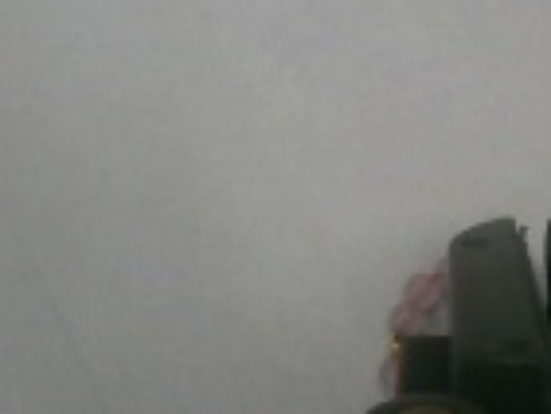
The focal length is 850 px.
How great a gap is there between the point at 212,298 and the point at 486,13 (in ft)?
0.190

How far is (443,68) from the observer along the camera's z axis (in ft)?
0.407

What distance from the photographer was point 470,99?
0.121 metres

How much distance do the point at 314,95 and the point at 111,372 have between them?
0.048 metres

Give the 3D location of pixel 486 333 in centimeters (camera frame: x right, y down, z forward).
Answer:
(2.0, 1.2, 7.7)

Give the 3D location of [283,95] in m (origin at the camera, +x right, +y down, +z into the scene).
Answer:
(0.002, -0.016, 0.128)

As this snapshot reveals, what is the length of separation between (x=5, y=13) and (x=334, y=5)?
0.050 meters

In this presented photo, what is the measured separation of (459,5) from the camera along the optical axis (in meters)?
0.127

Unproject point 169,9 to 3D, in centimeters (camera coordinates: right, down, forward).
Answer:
(-1.5, -3.0, 13.7)

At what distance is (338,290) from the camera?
11.6 centimetres

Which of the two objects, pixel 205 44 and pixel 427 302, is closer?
pixel 427 302

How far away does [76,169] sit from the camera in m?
0.131

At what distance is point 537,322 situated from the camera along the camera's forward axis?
7.7 centimetres

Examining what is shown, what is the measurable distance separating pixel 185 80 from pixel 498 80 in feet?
0.152

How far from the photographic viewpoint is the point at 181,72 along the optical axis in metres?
0.133

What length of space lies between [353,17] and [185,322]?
5.1 cm

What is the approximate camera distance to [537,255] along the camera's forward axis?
0.093m

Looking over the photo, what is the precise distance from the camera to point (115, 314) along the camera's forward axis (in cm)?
12.2
